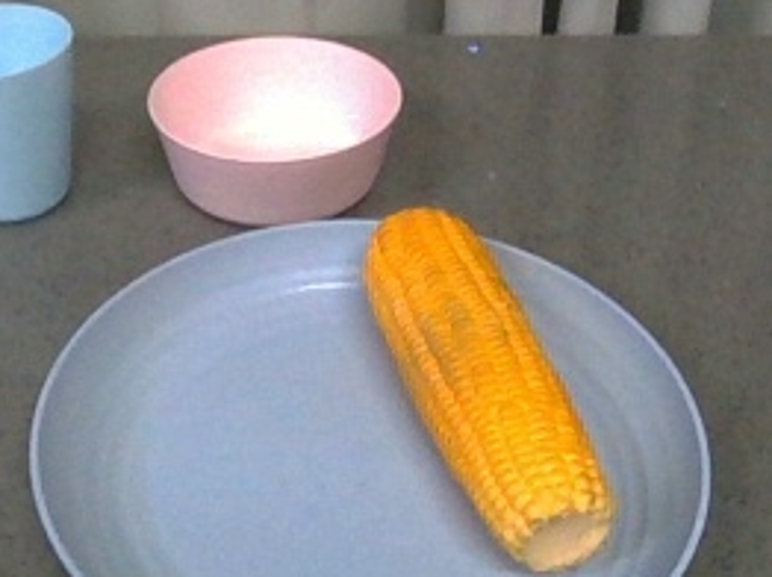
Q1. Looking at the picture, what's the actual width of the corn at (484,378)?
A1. Roughly 4.9 centimeters.

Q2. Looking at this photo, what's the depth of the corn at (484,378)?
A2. Roughly 38.6 centimeters.

